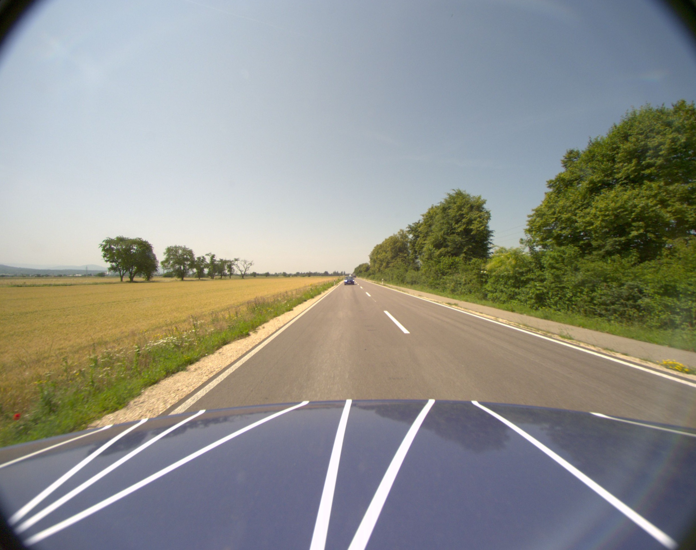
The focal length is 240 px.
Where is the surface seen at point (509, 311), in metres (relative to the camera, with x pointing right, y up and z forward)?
(8.46, -1.76, 12.95)

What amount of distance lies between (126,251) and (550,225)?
101945mm

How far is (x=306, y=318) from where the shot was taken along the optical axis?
32.2 feet

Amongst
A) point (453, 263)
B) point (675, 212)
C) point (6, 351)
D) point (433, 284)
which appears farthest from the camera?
point (433, 284)

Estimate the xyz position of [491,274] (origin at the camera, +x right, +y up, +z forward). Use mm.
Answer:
(10047, 205, 17265)

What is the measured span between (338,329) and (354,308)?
4595 millimetres

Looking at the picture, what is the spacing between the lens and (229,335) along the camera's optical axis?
25.8ft

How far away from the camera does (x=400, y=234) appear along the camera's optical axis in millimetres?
64882

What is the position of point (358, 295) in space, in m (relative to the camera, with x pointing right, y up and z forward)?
(0.80, -1.46, 20.74)

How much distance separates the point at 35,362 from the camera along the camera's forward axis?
6851mm

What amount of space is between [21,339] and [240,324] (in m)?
10.2

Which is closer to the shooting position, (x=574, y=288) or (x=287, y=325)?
(x=287, y=325)

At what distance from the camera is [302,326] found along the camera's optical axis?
8.26 meters

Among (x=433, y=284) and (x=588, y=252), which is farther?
(x=433, y=284)

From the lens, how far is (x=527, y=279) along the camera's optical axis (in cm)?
1284

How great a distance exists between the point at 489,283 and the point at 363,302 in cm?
876

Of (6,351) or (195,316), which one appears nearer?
(6,351)

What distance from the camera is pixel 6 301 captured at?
22251mm

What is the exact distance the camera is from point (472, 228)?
27.9 meters

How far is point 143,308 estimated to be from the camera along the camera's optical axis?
17.5 m

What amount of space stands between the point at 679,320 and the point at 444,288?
56.8ft

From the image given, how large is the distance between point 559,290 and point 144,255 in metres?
100

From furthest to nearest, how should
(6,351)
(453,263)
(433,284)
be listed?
(433,284) > (453,263) > (6,351)
